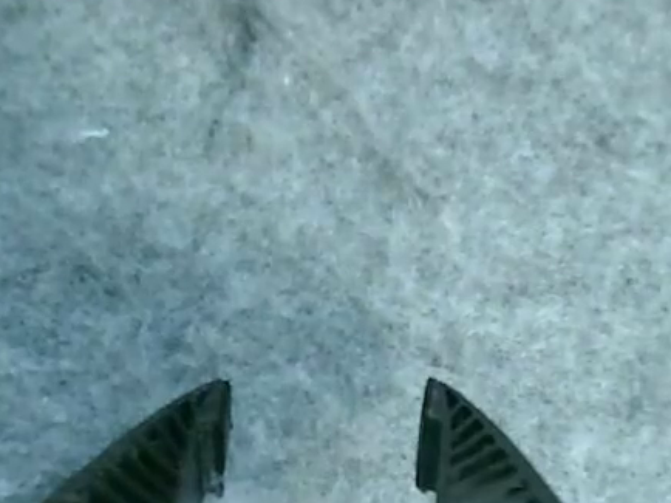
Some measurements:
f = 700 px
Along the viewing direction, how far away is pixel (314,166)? approximately 0.138 metres
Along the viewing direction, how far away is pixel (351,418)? approximately 0.134 metres
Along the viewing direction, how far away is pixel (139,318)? approximately 0.128 metres
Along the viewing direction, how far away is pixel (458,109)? approximately 0.145 metres
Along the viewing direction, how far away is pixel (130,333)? approximately 0.127 metres
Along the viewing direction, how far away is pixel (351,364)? approximately 0.135 metres
